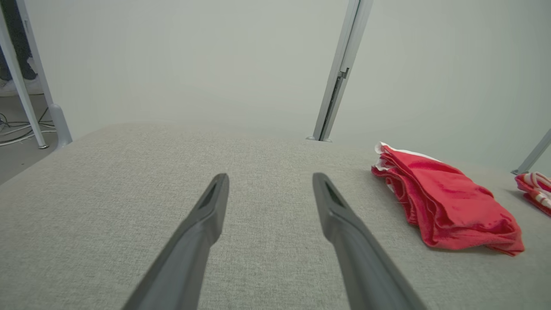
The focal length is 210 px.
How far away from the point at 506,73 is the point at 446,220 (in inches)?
36.81

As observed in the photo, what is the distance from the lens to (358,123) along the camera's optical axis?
82.3 centimetres

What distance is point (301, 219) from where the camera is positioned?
9.80 inches

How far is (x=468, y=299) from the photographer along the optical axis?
198 mm

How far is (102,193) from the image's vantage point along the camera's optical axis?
24.3 cm

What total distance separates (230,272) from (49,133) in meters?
1.464

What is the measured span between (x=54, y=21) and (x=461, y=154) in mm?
1590

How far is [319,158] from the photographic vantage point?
15.49 inches

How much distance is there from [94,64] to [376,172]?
0.903 meters

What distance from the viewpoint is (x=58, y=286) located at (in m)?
0.156

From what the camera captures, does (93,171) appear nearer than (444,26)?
Yes

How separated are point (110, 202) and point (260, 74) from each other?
61.0 centimetres

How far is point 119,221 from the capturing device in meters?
0.213

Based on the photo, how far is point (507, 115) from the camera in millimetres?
823

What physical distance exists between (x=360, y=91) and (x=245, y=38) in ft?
1.433

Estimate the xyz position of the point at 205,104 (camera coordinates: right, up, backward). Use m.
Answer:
(-0.250, 0.217, -0.759)

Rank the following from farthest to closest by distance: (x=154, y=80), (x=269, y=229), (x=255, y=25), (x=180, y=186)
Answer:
(x=154, y=80), (x=255, y=25), (x=180, y=186), (x=269, y=229)

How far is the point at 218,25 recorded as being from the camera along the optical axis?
63.6cm

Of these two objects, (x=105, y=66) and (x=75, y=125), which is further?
(x=75, y=125)

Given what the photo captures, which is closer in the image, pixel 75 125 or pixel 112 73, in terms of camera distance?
pixel 112 73

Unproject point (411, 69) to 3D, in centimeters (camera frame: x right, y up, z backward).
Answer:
(47.5, 33.6, -72.3)

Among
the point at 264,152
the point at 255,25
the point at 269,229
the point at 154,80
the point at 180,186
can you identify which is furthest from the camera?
the point at 154,80

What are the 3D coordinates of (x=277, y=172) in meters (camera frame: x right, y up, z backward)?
(0.003, -0.011, -0.330)
